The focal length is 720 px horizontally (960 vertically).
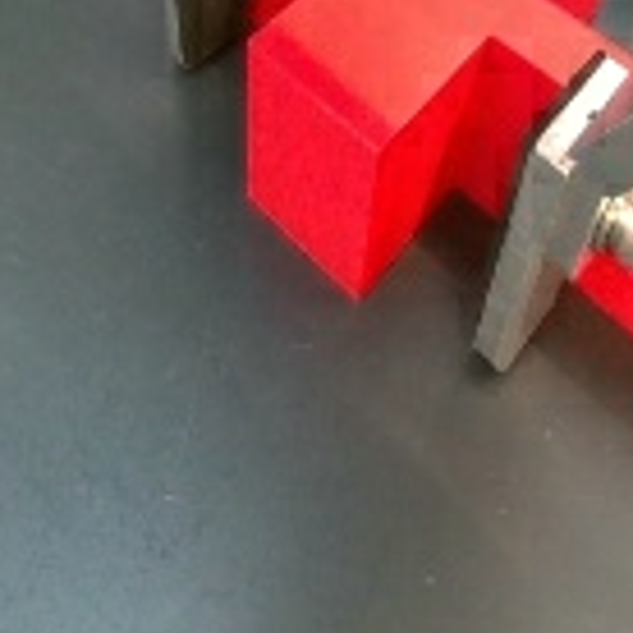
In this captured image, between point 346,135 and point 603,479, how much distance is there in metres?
0.063

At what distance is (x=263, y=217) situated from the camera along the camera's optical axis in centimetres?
14.8

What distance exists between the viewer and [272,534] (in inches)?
4.63

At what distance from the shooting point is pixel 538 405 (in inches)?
5.21

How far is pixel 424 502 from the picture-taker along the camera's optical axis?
0.122 metres

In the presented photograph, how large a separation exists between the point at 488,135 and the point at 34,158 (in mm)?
95

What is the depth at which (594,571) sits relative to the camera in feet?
0.390

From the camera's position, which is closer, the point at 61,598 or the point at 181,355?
the point at 61,598

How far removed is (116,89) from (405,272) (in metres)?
0.073

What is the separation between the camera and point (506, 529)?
12.1 centimetres

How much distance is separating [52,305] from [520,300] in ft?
0.283

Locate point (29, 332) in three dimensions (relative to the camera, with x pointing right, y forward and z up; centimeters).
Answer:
(-5.3, 13.1, -0.2)

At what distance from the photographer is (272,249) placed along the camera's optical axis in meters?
0.144

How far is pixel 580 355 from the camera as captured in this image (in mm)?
138

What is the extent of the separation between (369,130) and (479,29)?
0.030m

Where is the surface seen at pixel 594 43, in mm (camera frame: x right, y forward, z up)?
(51, 133, 38)

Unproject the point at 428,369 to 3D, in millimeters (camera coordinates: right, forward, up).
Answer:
(21, 134, -7)

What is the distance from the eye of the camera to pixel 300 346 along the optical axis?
0.135 metres

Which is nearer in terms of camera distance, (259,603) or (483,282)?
(259,603)

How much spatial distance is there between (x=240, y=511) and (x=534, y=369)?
0.059 m
